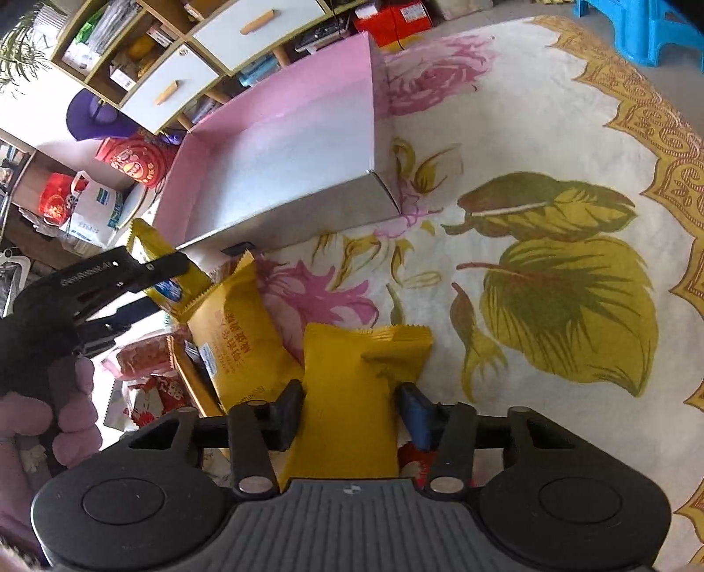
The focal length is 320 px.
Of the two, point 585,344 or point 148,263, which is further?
point 148,263

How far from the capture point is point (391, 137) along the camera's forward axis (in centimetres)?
21.0

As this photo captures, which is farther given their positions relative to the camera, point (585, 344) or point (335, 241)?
point (335, 241)

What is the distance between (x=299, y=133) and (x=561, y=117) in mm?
232

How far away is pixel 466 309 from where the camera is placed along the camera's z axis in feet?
0.548

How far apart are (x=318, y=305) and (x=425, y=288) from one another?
70 millimetres

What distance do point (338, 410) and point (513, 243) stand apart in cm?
12.8

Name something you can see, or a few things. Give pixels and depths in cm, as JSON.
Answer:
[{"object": "plain yellow packet", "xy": [352, 395], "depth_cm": 12.9}]

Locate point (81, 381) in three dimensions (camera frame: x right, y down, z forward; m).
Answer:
(-0.177, 0.046, 0.153)

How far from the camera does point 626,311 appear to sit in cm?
12.4

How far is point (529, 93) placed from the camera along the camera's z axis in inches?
7.08

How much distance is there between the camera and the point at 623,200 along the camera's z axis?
0.135m

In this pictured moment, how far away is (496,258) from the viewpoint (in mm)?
166

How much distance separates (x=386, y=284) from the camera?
193 mm

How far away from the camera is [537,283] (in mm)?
152

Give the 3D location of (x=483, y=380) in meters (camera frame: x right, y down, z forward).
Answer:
(0.065, 0.035, 0.153)

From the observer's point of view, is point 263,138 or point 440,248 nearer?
point 440,248

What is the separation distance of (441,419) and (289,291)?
5.96 inches
